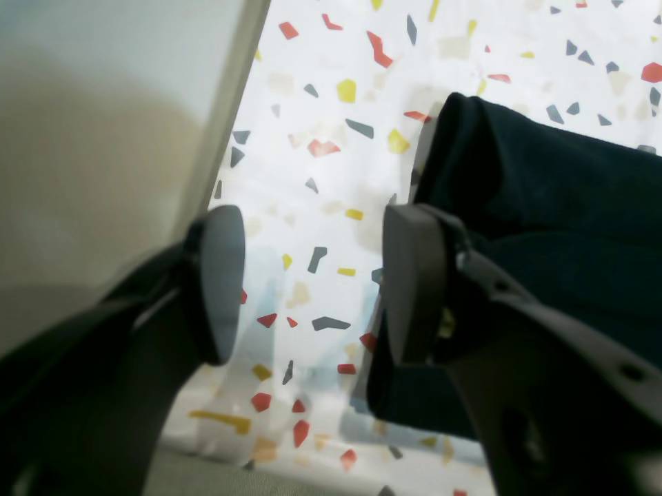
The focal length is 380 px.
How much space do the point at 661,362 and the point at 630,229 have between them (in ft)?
0.26

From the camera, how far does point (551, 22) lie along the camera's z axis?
21.0 centimetres

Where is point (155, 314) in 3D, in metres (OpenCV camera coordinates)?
(-0.036, 0.014, 0.076)

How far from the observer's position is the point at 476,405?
0.270 ft

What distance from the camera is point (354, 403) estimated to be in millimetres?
198

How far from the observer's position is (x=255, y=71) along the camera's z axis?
0.602ft

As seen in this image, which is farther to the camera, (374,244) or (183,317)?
(374,244)

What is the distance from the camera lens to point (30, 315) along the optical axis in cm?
17.4

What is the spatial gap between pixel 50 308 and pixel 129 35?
0.14m

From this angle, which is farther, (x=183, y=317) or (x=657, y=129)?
(x=657, y=129)

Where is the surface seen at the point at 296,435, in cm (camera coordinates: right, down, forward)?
(-1.8, 9.6, 18.9)

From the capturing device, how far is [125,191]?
180 millimetres

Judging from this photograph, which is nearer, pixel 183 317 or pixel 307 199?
pixel 183 317

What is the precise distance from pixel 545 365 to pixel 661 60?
0.26 m

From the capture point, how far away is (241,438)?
18.2cm

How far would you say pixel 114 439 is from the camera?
66 mm

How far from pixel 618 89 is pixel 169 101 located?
0.25 metres

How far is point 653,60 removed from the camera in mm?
219

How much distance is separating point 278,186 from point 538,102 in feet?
0.50

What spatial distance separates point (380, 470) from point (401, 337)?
0.14 m

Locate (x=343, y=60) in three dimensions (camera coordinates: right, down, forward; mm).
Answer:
(6, -96, 193)
